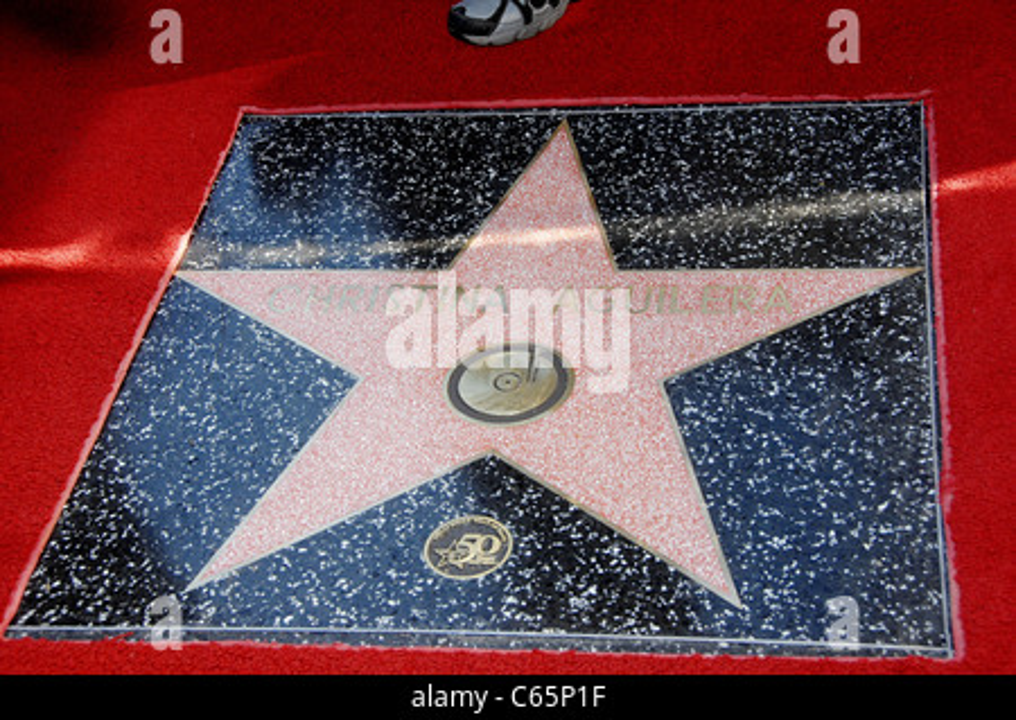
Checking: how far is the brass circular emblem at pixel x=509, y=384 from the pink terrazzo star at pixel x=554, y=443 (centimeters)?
Approx. 10 cm.
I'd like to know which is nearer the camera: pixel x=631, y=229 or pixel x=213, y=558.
Pixel x=213, y=558.
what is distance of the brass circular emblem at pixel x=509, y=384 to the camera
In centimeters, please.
Approx. 174 cm.
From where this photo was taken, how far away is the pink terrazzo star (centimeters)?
Approx. 168 cm.
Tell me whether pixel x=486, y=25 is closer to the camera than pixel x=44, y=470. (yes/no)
No.
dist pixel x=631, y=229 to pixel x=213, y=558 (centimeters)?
Approx. 64 cm.
